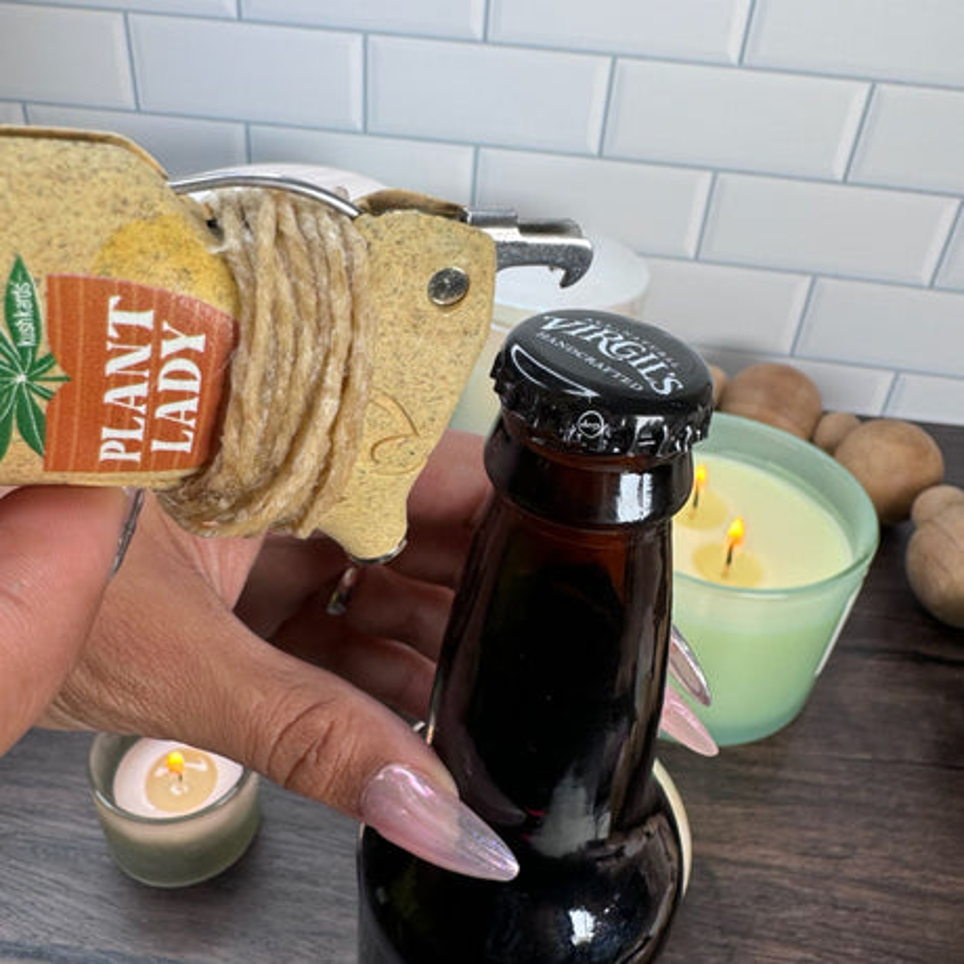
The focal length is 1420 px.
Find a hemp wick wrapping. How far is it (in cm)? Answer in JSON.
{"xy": [286, 369], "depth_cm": 19.5}
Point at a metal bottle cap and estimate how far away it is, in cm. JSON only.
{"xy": [604, 384], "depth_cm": 20.3}
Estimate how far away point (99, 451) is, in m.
0.194
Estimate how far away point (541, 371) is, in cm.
20.5
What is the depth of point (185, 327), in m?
0.190
